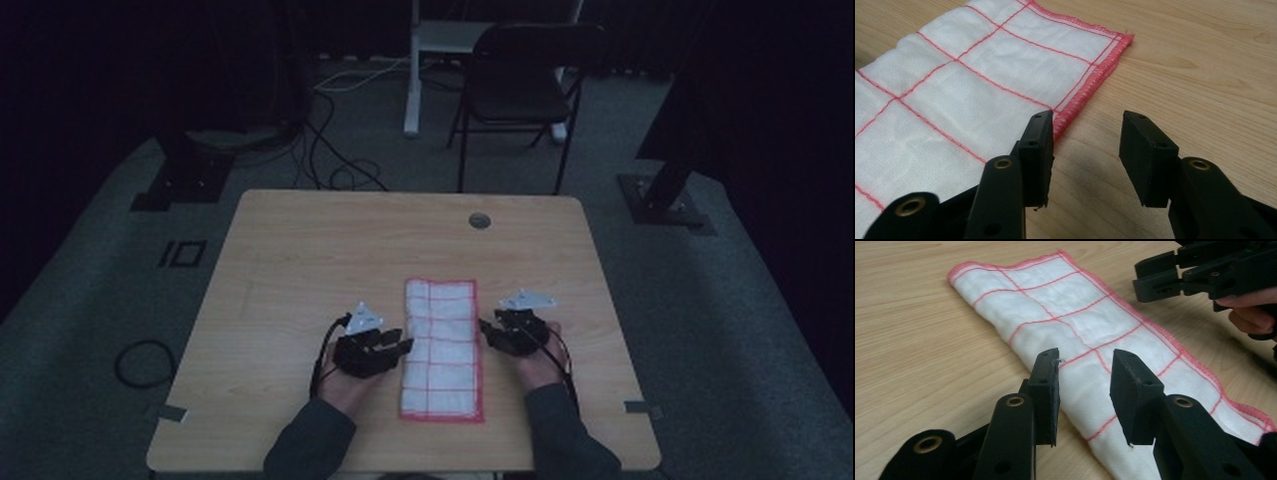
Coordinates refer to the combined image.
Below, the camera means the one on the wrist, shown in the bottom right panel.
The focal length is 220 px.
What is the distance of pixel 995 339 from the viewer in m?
0.17

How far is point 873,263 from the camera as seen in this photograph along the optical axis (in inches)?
7.22

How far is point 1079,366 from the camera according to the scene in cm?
14.6

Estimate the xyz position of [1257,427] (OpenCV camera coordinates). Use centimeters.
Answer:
(15.6, 5.5, 17.4)

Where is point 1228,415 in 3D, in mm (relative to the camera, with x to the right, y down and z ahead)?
(133, 45, 174)

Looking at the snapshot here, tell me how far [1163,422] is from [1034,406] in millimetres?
44

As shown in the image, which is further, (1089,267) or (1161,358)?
(1089,267)

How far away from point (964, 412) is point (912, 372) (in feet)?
0.14

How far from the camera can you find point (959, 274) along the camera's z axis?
180mm

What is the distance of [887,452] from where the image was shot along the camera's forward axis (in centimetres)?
10.9

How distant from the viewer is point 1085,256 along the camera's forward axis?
28.2 cm

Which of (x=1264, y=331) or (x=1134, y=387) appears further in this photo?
(x=1264, y=331)

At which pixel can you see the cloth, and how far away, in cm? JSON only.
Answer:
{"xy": [1074, 316], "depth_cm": 18.8}

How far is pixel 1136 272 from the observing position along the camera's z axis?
232 millimetres

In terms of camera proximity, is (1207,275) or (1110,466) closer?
(1110,466)

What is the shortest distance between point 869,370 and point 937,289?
0.283 ft

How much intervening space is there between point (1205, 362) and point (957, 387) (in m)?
0.22

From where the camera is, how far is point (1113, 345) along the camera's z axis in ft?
0.58
